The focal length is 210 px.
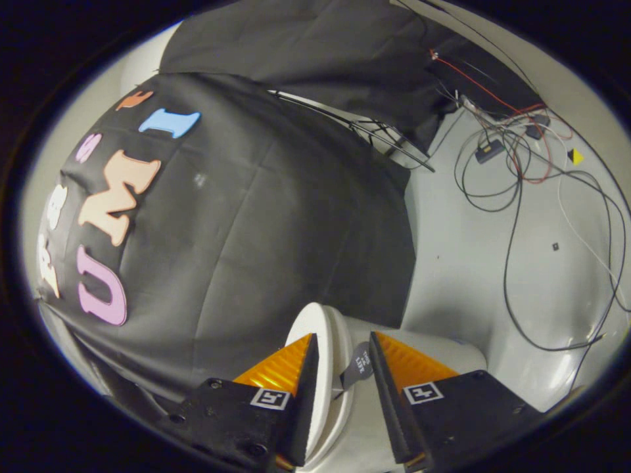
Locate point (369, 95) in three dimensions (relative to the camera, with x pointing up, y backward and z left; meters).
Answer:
(0.705, -0.693, -0.203)

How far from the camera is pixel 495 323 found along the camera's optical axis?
23.5 centimetres

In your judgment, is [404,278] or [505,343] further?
[404,278]

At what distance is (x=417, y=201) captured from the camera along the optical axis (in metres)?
0.733

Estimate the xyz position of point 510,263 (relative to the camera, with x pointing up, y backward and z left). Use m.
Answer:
(-0.057, -0.261, -0.355)

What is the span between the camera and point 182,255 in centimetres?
53.7

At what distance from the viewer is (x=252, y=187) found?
0.586m

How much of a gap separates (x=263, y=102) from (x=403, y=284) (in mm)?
899

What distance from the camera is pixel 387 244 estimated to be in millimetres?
629

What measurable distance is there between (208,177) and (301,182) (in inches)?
11.78

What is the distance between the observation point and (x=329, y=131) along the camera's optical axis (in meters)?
0.708

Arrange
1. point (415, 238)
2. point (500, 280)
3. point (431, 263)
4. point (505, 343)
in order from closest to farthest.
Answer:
1. point (505, 343)
2. point (500, 280)
3. point (431, 263)
4. point (415, 238)

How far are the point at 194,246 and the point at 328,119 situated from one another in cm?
71.4

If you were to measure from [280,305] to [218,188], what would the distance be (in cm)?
42.5

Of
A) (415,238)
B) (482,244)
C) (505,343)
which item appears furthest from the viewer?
(415,238)

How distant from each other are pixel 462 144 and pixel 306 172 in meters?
0.566

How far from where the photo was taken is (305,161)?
0.629 meters

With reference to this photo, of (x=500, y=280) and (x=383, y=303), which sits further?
(x=383, y=303)

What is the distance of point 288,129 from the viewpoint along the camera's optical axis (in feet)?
2.082

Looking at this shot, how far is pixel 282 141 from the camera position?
618 mm

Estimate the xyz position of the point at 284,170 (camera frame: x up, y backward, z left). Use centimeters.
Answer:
(22.7, -60.7, 9.9)

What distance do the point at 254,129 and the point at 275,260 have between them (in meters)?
0.495
